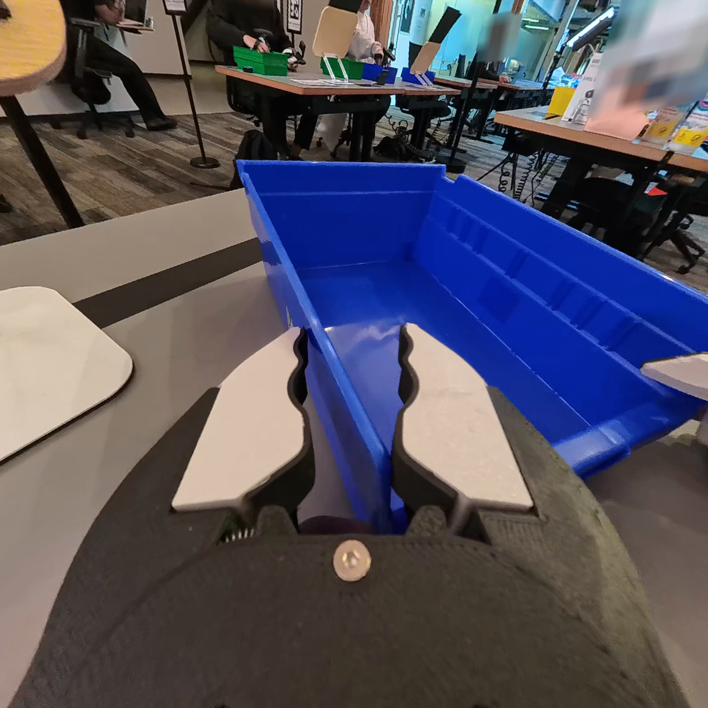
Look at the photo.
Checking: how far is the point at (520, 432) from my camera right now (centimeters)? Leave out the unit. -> 7.6
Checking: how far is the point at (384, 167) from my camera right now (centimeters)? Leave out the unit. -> 28.3
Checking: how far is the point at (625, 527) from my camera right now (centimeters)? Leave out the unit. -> 17.8
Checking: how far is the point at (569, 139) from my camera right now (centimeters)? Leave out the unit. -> 113.9
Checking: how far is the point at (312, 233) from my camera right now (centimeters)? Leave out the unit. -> 29.5
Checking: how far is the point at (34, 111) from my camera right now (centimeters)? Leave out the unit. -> 283.9
